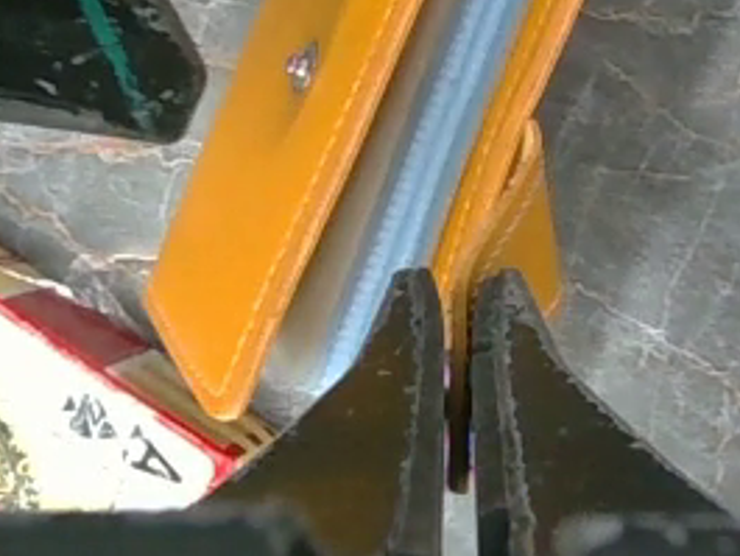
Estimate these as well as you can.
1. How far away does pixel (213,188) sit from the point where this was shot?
Looks like 20 cm.
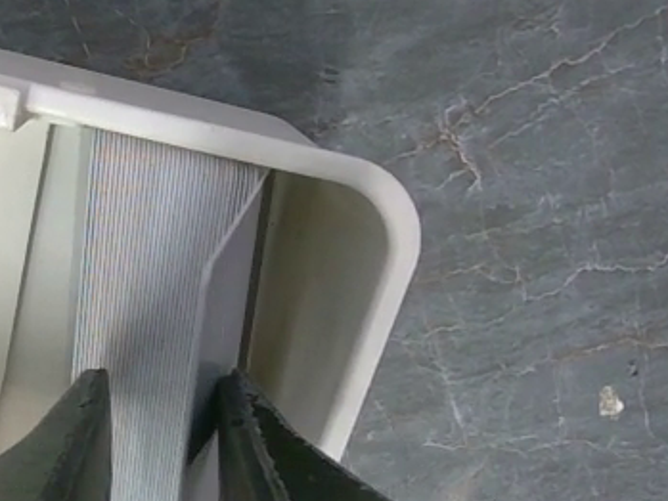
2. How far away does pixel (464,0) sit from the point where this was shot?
Looks like 19 cm.
